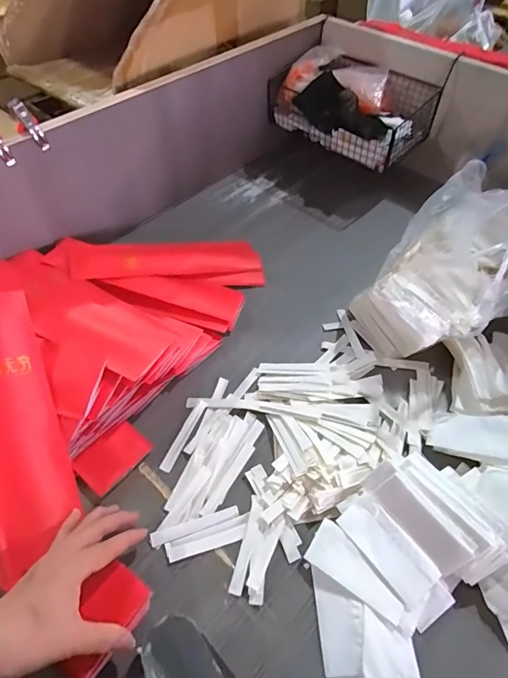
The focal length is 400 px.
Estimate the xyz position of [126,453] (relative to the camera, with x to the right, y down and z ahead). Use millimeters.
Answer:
(-142, 127, 449)

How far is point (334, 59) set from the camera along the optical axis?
2.399 feet

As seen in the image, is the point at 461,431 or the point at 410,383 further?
the point at 410,383

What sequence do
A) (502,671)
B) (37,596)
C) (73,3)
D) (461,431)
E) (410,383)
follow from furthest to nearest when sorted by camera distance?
(73,3)
(410,383)
(461,431)
(502,671)
(37,596)

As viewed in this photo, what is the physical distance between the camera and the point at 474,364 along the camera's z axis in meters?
0.519

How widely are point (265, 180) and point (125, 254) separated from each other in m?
0.346

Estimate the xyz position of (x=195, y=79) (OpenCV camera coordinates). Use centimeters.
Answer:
(-9.1, -40.2, 62.6)

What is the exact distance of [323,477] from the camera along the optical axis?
426 mm

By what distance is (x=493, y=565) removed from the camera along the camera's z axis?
1.227 ft

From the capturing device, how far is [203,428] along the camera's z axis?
1.586 ft

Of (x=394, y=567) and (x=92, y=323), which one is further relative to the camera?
(x=92, y=323)

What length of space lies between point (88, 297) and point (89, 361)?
10.3cm

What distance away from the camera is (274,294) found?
61.4 centimetres

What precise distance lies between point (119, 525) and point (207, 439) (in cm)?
12.8

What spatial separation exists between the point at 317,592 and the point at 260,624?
0.197 feet

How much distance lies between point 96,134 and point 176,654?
2.021 ft

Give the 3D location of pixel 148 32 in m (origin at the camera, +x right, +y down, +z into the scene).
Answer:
(-0.154, -0.447, 0.590)

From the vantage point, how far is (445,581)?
39.6cm

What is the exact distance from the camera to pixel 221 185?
79.3cm

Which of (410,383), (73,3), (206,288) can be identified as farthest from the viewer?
(73,3)

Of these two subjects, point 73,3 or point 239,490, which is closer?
point 239,490

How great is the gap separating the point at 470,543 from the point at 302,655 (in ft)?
0.597

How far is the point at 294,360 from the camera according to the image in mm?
543
